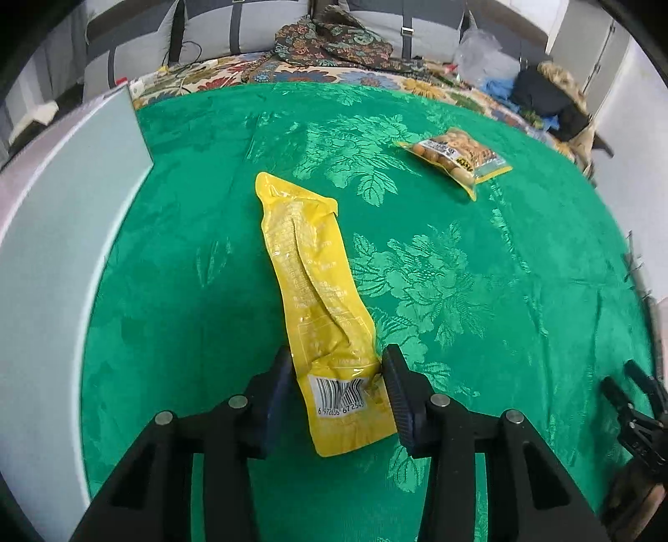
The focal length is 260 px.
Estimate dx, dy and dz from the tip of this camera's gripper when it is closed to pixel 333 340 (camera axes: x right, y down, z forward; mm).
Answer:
(-1, -11, -14)

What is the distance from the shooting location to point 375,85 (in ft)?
1.702

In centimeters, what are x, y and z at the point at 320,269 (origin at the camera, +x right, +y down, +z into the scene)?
(-0.8, -1.0, 13.2)

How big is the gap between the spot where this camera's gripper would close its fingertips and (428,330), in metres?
0.059

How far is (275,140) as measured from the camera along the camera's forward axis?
0.220 m

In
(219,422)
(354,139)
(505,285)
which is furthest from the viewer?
(354,139)

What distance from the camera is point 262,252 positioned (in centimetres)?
16.0

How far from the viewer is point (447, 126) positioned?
0.927 ft

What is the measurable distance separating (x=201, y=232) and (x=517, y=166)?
394mm

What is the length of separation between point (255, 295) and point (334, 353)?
6.2cm

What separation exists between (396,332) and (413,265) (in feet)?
0.164

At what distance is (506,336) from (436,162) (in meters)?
0.162

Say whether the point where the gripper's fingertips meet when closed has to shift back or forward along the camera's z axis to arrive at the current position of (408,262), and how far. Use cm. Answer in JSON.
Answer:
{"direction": "forward", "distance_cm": 3.9}

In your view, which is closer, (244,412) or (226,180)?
(244,412)

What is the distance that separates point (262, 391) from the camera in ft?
0.261

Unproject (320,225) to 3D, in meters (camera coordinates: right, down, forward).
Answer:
(-0.010, -0.036, 0.145)

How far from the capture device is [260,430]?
2.55 inches

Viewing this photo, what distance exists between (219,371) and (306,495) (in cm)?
8.1

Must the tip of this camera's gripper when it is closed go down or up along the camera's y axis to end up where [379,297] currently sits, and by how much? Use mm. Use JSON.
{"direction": "up", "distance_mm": 29}

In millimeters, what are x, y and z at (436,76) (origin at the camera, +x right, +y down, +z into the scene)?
(366, -781, 660)

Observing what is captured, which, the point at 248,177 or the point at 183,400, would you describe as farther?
the point at 248,177

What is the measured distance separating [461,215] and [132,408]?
281mm

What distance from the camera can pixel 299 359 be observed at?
11.3 cm

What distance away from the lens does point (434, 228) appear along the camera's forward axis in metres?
0.187

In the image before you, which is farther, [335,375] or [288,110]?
[288,110]

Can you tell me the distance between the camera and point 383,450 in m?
0.115

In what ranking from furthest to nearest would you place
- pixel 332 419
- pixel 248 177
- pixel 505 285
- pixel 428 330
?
pixel 248 177 → pixel 505 285 → pixel 428 330 → pixel 332 419
